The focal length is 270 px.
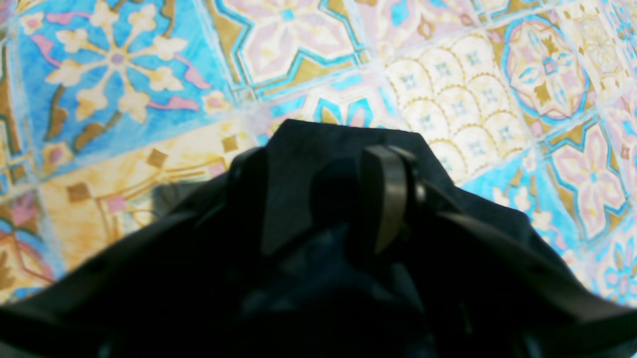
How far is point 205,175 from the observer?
0.132 m

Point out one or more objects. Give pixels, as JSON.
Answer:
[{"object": "shirt", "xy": [488, 213]}]

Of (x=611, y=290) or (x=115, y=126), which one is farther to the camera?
(x=611, y=290)

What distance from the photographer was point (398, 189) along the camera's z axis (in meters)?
0.083

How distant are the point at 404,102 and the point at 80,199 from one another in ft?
0.568

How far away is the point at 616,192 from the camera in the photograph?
0.651ft

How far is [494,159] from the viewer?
0.575ft

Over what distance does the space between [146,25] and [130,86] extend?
3.5 centimetres

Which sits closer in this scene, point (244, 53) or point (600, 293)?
point (244, 53)

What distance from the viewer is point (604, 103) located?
21.1cm

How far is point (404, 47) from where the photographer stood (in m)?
0.173

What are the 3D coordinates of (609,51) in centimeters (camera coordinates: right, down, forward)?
(24.3, -11.1, 22.4)

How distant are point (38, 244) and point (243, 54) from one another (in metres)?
0.127

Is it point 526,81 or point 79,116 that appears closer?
point 79,116

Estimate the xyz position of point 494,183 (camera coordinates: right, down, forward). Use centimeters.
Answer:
(11.0, 0.1, 17.2)

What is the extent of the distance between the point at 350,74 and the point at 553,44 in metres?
0.175

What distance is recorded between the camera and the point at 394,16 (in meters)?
0.175

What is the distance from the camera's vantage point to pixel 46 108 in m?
0.120
